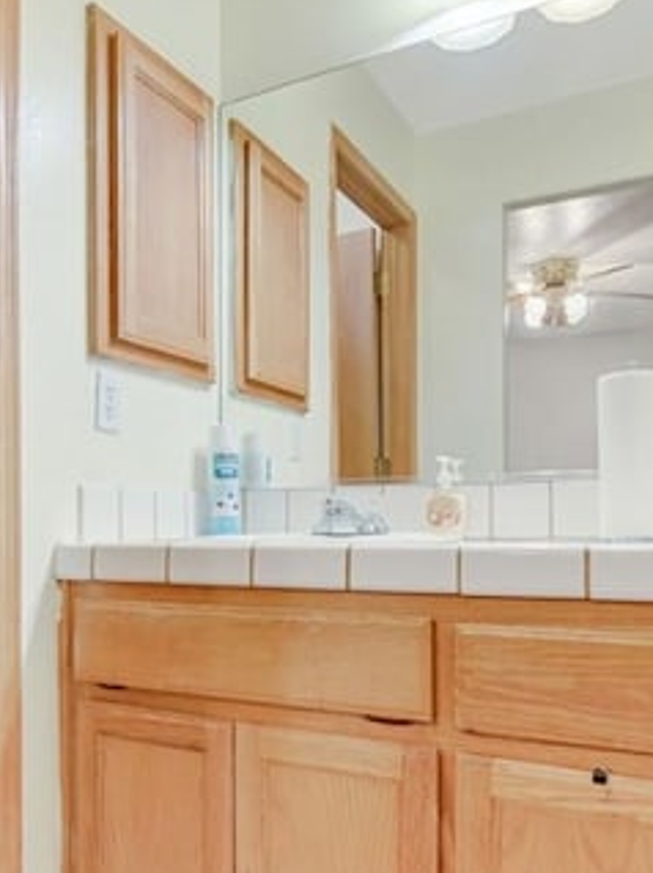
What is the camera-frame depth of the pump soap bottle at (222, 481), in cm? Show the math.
Edge pixels: (223, 425), (223, 536)
Physical size across the line of sight ≈ 23.3 cm
Apparent size = 536 − 425 = 111 px
Focal length ≈ 810 px
Depth = focal length × physical size / apparent size = 810 × 23.3 / 111 = 170.0 cm
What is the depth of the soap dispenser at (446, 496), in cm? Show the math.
Edge pixels: (445, 455), (445, 536)
Physical size across the line of sight ≈ 15.9 cm
Apparent size = 536 − 455 = 81 px
Depth = focal length × physical size / apparent size = 810 × 15.9 / 81 = 159.0 cm
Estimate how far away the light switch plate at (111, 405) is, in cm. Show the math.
Edge pixels: (110, 371), (109, 432)
Physical size across the line of sight ≈ 11.4 cm
Apparent size = √((110 − 109)² + (432 − 371)²) = 61 px
Depth = focal length × physical size / apparent size = 810 × 11.4 / 61 = 151.4 cm
